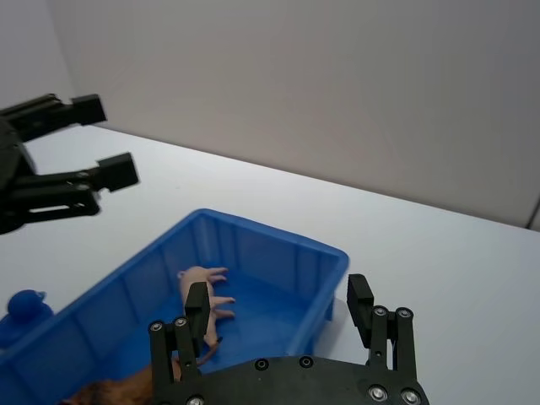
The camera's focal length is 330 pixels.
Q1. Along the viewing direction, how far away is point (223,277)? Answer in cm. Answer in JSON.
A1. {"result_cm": 36.5}

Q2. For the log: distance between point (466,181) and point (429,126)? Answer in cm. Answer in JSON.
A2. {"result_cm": 9.5}

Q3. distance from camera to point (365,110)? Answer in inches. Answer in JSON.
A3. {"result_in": 18.9}

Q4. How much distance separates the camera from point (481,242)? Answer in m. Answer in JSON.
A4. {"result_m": 0.416}

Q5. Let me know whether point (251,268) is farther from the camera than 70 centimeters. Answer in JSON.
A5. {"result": false}

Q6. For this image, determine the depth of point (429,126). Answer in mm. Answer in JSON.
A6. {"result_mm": 448}

